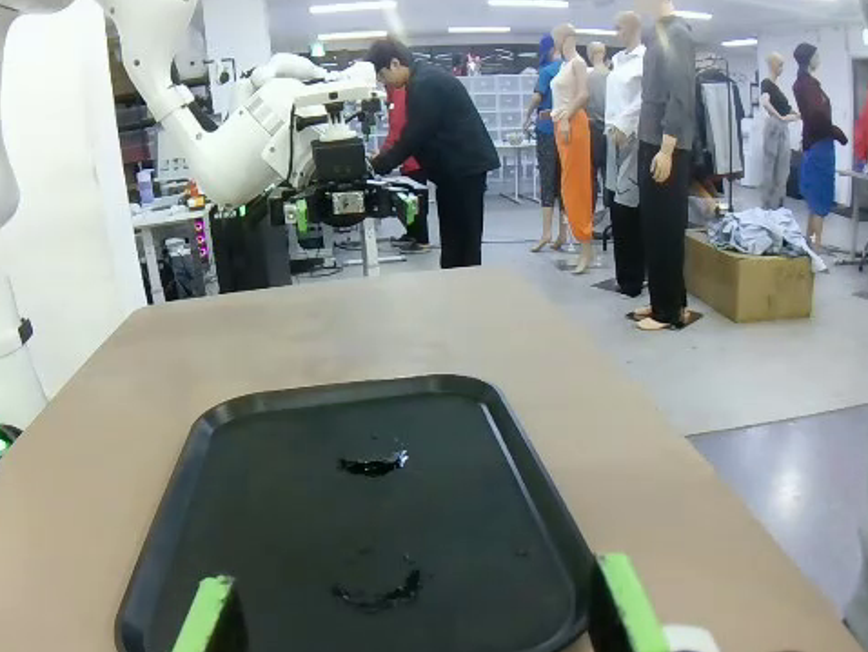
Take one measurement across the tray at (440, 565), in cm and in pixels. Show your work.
True size ≈ 26.5 cm
Edge pixels: (140, 557), (567, 512)
Apparent size = √((567 - 140)² + (557 - 512)²) = 429 px
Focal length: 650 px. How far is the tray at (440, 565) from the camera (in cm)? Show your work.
Depth = focal length × true size / apparent size = 650 × 26.5 / 429 = 40.2 cm
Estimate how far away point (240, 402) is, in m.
0.577
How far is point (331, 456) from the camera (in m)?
0.498
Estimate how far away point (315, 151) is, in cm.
63.1
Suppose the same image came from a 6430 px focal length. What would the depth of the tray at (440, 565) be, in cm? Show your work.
Depth = focal length × true size / apparent size = 6430 × 26.5 / 429 = 397.2 cm
